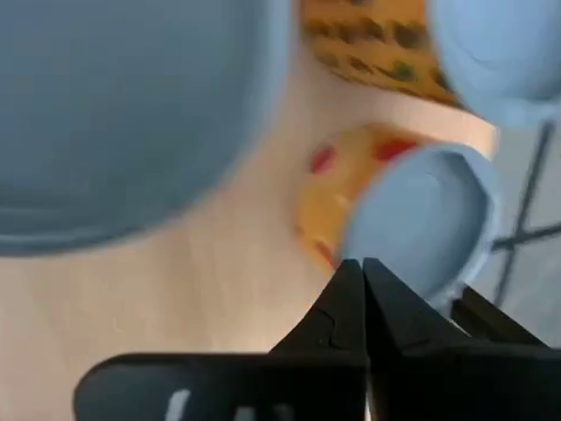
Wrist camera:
Q1. the depth at the spot at pixel x=512, y=178? Roughly is fine. Spell it out.
A1. One hundred forty-five centimetres

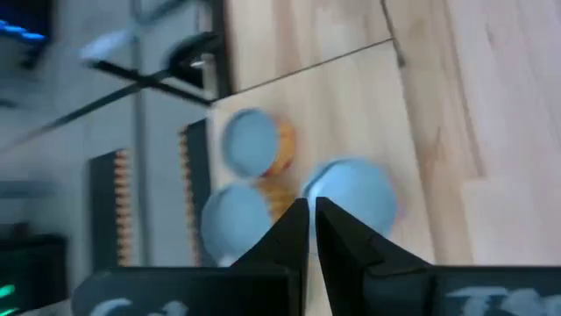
Q2. the depth at the spot at pixel x=128, y=61? Roughly is fine. Spell it out.
A2. One hundred eighty-five centimetres

